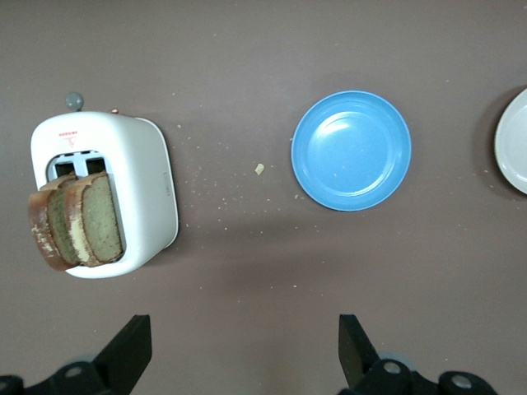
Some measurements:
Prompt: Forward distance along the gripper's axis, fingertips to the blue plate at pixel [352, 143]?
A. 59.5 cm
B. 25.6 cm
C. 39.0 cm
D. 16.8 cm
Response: C.

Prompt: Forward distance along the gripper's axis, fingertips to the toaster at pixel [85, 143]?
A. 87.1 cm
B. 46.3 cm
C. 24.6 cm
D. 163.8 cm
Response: C.

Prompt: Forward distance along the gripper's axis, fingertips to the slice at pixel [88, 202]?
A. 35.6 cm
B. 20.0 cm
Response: B.

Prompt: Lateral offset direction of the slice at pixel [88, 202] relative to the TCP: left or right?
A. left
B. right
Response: A.

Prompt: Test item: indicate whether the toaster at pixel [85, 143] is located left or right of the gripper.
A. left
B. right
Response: A.

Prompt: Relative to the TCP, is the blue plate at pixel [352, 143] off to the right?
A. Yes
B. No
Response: A.

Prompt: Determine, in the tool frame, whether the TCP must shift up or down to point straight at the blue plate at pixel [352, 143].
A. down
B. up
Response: B.

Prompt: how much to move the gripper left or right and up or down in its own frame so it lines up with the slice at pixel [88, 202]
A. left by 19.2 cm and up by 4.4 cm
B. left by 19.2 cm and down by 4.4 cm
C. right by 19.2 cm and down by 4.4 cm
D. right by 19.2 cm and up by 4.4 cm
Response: A.

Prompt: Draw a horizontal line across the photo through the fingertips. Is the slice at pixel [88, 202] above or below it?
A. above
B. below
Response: A.

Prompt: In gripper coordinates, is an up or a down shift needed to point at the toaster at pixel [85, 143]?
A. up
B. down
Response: A.

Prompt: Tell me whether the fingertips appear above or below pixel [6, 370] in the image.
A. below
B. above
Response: B.

